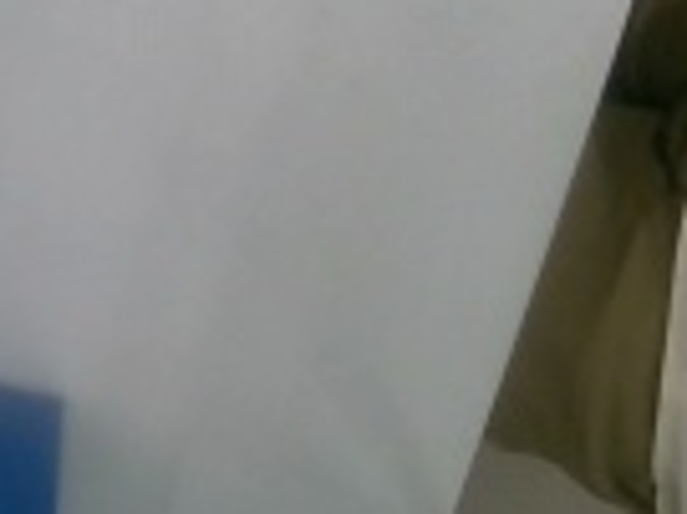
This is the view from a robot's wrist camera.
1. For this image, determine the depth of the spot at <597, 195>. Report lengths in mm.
503 mm
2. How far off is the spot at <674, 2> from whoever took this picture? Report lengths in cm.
49.9 cm
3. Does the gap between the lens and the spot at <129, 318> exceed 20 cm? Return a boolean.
true
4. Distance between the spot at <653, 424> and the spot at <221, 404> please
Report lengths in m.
0.207 m
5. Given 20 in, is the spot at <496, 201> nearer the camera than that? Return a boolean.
true
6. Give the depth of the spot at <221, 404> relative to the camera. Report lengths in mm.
361 mm
